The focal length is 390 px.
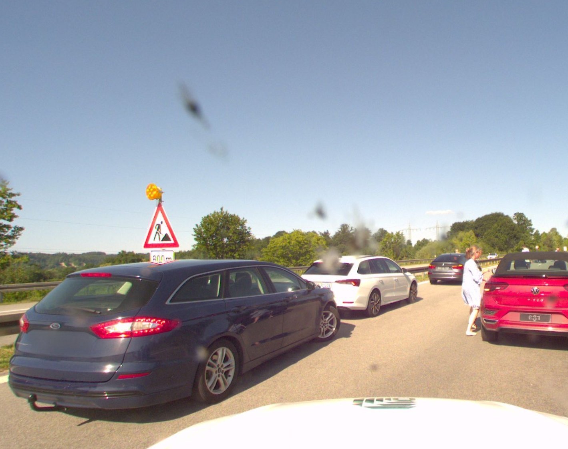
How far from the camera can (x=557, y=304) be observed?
4.85m

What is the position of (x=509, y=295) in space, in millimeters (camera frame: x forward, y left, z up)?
(5246, -3421, -1064)

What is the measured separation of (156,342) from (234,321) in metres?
0.97

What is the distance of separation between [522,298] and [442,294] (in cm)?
808

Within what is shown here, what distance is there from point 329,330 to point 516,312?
10.4 feet

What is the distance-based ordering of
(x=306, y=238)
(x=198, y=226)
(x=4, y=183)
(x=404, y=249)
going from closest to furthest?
(x=4, y=183) → (x=198, y=226) → (x=306, y=238) → (x=404, y=249)

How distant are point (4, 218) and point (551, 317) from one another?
90.2 feet

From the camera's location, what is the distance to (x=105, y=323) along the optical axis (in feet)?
12.5

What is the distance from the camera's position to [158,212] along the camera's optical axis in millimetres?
9603

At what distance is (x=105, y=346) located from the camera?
12.0 ft

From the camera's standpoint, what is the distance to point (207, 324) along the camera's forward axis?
4184 mm

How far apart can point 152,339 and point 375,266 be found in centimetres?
673

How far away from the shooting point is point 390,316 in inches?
350

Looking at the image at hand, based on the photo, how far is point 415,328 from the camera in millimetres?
7188

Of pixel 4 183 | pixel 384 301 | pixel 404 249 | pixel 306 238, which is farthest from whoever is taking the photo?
pixel 404 249

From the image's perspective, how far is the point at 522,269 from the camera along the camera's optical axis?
533 cm

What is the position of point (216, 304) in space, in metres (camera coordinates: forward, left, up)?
(4.38, 0.66, -0.85)

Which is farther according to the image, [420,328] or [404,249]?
[404,249]

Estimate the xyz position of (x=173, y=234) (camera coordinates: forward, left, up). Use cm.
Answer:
(931, 225, -24)

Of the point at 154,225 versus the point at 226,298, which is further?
the point at 154,225

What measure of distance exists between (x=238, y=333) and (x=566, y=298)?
4.54m

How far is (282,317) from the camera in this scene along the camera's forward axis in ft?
17.7

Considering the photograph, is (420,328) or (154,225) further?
(154,225)
